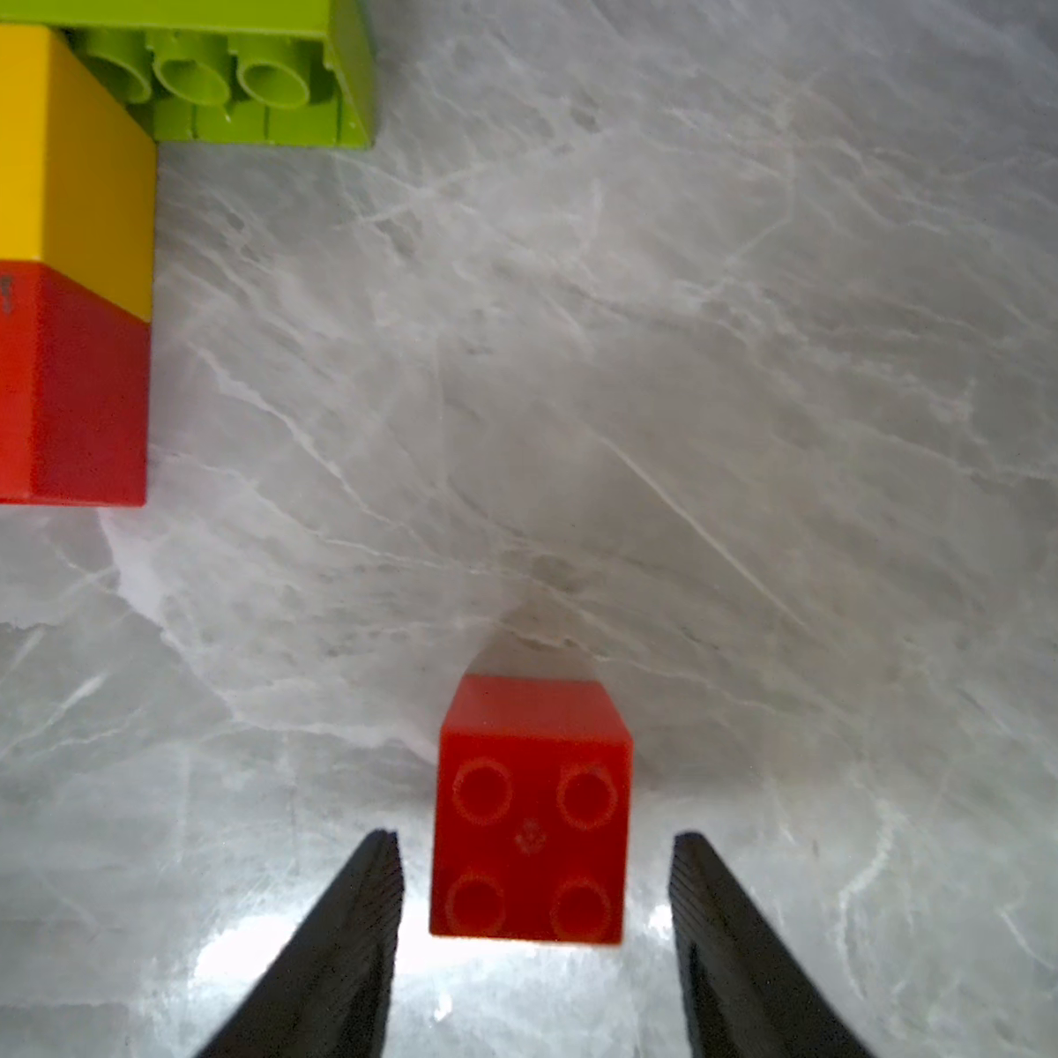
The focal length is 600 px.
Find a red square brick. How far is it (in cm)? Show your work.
Pixel: (534, 747)
Opposite edges: (437, 804), (629, 815)
Span in the image = √((629 − 437)² + (815 − 804)²) = 192 px
True span ≈ 3.1 cm
Distance from the camera = focal length × true span ÷ span in the image = 600 × 3.1 ÷ 192 = 9.7 cm
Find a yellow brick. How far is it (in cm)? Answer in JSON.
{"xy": [5, 163], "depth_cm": 10.2}
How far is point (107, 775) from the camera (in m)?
0.131
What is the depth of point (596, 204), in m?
0.137
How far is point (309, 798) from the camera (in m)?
0.132
